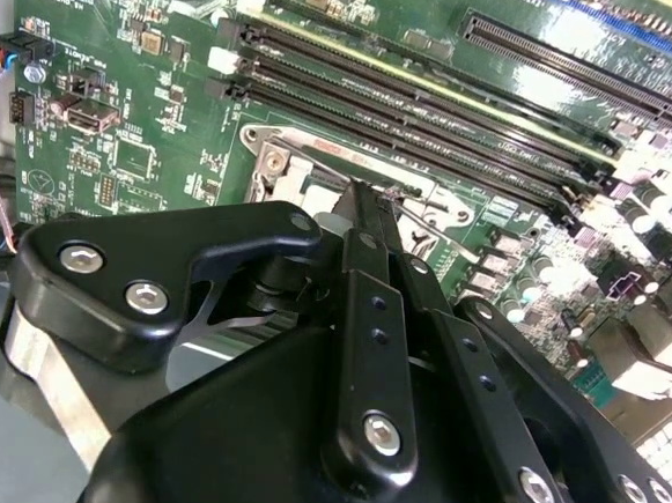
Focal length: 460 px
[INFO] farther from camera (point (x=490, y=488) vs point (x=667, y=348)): Point (x=667, y=348).
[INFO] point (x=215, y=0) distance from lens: 15.6 cm.
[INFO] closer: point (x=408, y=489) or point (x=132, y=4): Point (x=408, y=489).
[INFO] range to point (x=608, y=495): 8.0 cm.
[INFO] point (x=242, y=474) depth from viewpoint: 5.7 cm.
